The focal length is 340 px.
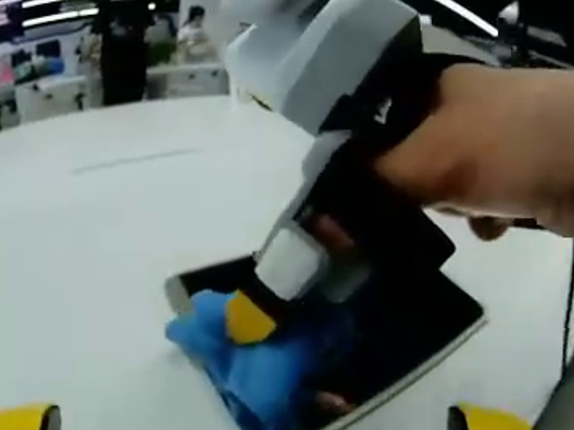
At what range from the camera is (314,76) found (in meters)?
0.113

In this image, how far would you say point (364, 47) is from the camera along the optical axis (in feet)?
0.342

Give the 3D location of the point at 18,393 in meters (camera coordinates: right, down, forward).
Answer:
(-0.165, 0.107, 0.142)

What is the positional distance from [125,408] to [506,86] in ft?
0.771

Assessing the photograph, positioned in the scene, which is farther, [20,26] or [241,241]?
[20,26]

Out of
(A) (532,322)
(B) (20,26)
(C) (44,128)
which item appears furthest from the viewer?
(B) (20,26)

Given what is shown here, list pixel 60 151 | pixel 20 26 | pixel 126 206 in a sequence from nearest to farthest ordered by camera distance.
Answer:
pixel 126 206 → pixel 60 151 → pixel 20 26

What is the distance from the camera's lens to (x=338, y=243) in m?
0.128

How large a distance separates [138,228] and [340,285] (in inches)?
10.19

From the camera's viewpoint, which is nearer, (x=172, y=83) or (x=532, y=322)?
(x=532, y=322)

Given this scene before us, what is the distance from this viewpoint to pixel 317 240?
0.128 meters

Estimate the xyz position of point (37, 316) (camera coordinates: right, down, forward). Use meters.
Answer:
(-0.190, 0.073, 0.204)

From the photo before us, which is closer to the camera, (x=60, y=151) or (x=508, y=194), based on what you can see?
(x=508, y=194)

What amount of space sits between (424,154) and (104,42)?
2419 millimetres

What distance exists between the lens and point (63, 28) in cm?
399.1

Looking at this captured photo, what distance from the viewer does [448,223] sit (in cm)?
41.9

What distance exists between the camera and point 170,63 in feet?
10.054

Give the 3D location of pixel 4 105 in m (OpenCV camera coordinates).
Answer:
(-2.001, -0.891, 1.779)

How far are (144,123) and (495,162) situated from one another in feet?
2.651

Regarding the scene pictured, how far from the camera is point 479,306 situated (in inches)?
10.41

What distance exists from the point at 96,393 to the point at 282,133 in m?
0.635

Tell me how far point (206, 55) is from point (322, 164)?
4097mm

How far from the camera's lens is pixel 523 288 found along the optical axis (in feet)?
1.004
